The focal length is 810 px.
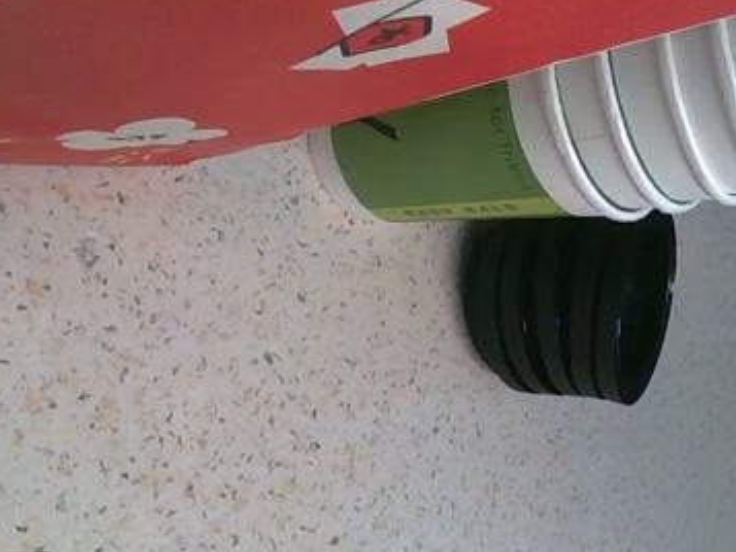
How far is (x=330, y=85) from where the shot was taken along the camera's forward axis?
0.167m

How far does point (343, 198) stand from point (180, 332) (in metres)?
0.086

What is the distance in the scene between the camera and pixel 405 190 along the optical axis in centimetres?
28.5

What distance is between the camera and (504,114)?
238 millimetres

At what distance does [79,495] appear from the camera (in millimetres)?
227

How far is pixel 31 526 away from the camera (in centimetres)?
21.7

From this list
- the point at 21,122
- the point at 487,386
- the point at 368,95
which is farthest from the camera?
the point at 487,386

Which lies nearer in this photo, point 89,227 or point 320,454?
point 89,227

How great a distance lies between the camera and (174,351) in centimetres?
25.3

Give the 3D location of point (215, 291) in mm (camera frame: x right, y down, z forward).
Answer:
(-49, 5, 267)

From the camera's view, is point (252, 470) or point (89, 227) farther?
point (252, 470)

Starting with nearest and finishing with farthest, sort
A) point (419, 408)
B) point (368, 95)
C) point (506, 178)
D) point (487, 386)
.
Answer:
point (368, 95), point (506, 178), point (419, 408), point (487, 386)

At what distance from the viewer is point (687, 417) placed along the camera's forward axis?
1.817 ft

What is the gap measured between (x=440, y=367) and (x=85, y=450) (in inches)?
6.42

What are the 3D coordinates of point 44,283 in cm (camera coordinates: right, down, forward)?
(-8.7, 0.2, 22.6)

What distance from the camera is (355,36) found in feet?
0.452

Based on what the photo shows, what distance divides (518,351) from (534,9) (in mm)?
217

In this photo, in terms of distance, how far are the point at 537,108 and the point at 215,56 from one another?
118 mm

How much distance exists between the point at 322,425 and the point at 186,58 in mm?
185

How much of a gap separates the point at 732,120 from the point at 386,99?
0.087 metres

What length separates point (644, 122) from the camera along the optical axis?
212 millimetres

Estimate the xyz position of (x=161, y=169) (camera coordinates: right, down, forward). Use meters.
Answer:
(-0.063, -0.033, 0.257)

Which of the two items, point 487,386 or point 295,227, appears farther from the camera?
point 487,386
